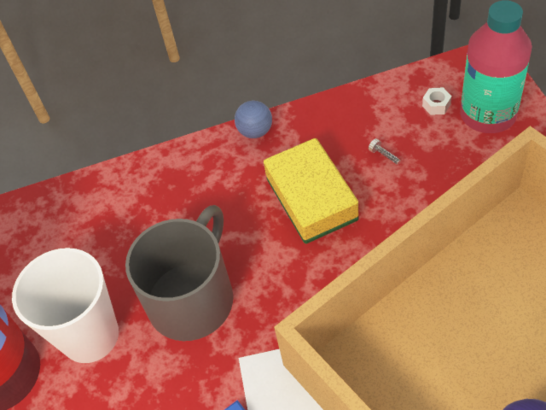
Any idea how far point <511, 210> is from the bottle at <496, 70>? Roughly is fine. approximately 13 cm
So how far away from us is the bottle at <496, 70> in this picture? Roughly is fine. approximately 74 cm
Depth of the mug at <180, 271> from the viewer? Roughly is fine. approximately 75 cm
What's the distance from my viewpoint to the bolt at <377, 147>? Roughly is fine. approximately 81 cm
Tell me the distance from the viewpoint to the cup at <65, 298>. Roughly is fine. approximately 71 cm
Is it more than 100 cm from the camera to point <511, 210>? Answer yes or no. no
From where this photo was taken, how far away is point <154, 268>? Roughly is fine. approximately 73 cm
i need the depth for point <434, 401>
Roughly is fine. approximately 65 cm
